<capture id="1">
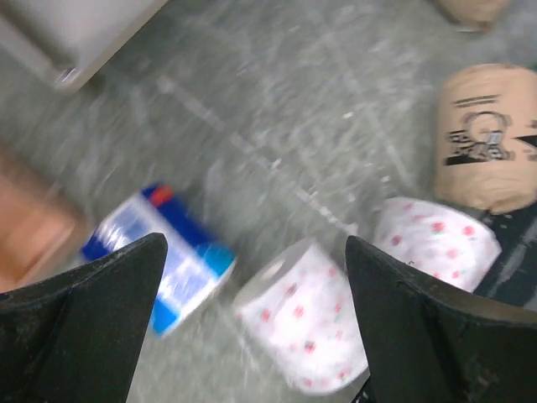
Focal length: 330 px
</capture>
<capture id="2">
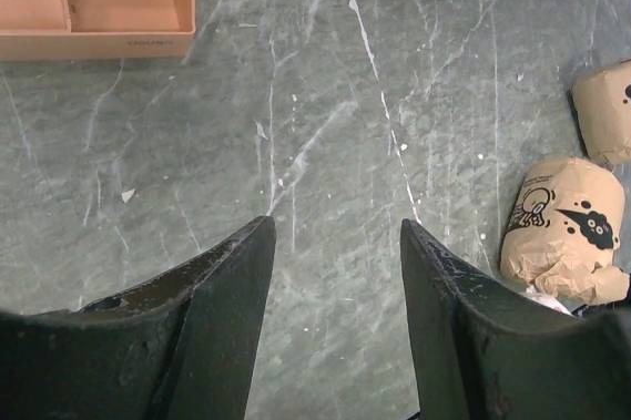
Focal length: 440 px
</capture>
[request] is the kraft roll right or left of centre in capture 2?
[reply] right
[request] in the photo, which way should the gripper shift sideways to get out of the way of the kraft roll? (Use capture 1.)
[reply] left
